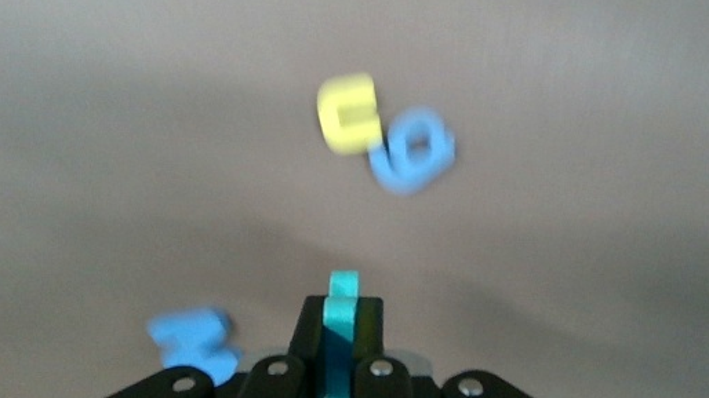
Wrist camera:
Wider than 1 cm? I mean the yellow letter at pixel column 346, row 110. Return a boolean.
True
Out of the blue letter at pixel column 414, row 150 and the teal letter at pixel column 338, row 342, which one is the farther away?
The blue letter.
